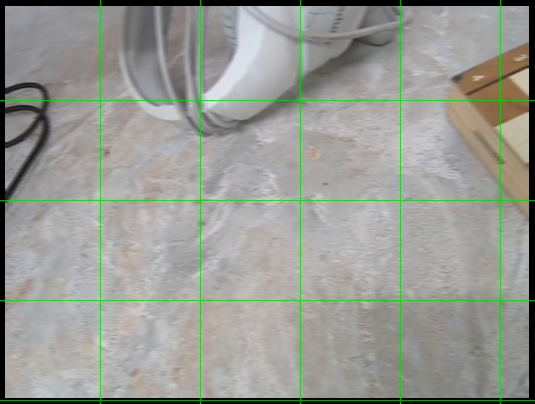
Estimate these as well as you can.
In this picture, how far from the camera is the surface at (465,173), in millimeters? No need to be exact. 235
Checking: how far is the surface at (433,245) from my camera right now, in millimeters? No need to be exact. 218
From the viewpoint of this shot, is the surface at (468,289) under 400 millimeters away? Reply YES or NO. YES
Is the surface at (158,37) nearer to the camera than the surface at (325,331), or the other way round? surface at (325,331)
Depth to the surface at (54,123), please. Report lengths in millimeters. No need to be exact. 393
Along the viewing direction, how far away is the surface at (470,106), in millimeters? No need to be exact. 225
